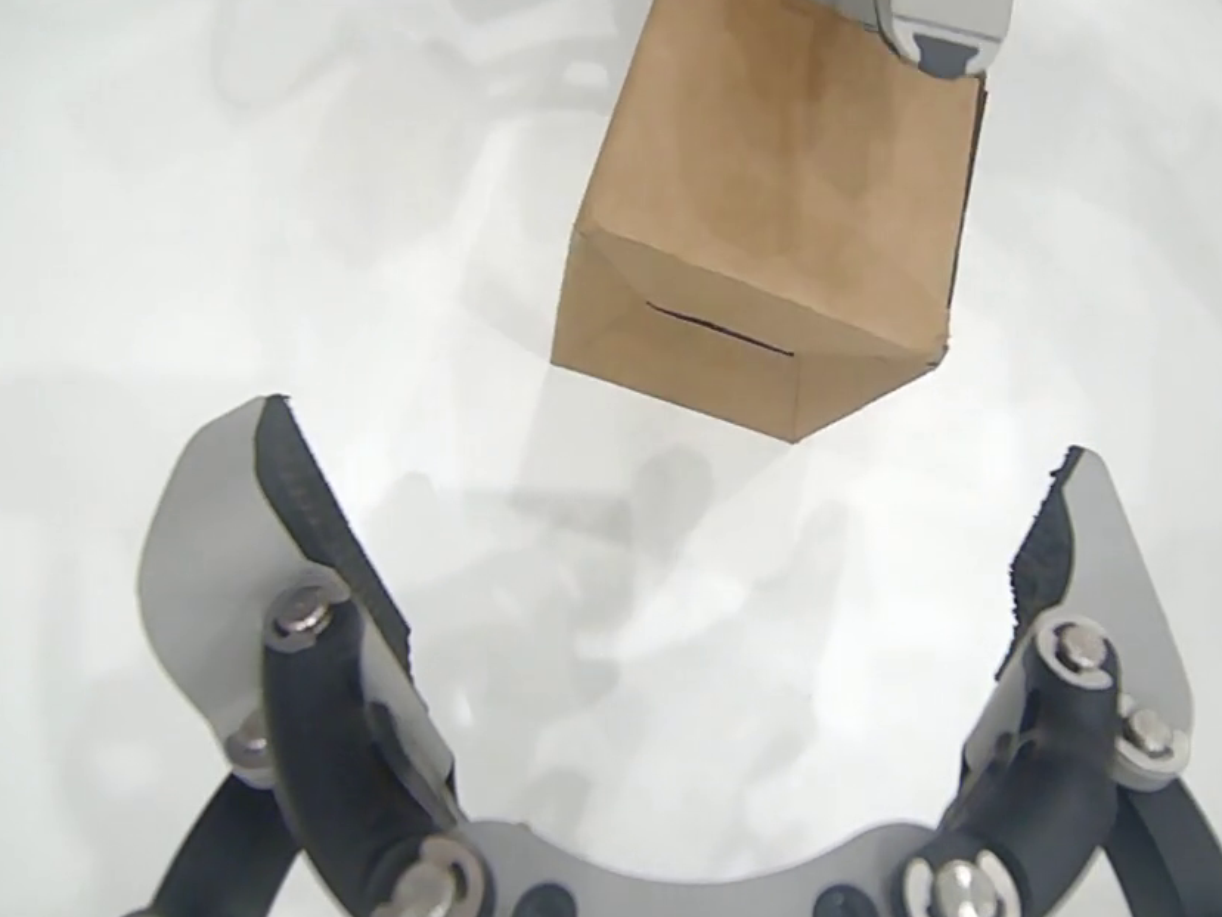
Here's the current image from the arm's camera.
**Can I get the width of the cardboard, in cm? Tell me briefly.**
7.7 cm wide.

